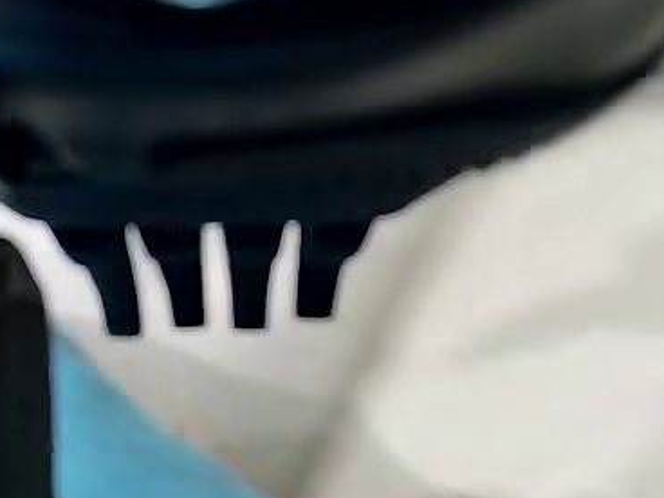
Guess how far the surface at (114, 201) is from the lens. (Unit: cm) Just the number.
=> 6.9
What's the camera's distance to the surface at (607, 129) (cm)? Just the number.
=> 30.8
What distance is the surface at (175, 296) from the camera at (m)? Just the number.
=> 0.117
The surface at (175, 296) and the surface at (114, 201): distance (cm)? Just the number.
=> 5.2
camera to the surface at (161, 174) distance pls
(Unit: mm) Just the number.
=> 65
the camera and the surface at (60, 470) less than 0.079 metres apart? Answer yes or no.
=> no
